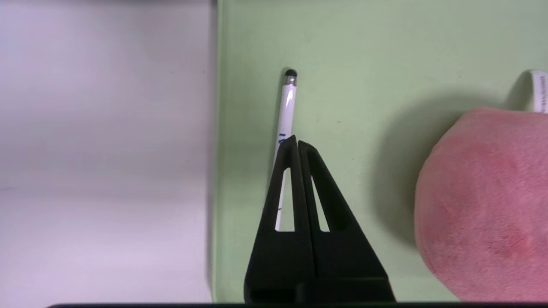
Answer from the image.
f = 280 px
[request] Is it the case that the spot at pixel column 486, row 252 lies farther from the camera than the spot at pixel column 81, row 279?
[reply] nope
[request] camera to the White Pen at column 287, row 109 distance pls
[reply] 18.8cm
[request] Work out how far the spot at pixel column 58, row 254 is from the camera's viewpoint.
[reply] 19.6cm
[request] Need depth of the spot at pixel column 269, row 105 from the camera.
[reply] 19.0cm
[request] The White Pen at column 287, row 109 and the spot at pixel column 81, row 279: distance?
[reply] 19.3cm
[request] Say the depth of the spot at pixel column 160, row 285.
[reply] 20.1cm
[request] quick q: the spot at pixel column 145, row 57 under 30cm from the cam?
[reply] yep
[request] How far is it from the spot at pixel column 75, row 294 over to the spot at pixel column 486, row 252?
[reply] 26.4cm
